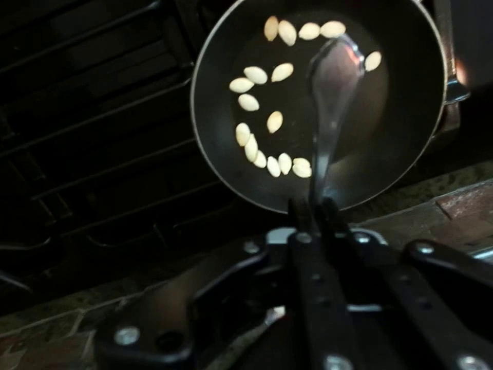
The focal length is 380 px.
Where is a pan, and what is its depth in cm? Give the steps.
Position in the image: (394, 111)
Edge pixels: (190, 106), (442, 106)
Size in pixels = 442 − 190 = 252 px
Actual size ≈ 20.0 cm
Depth = focal length × actual size ÷ size in pixels = 380 × 20.0 ÷ 252 = 30.2 cm
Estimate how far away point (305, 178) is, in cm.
35.9
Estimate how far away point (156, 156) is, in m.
0.372
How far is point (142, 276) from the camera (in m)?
0.510
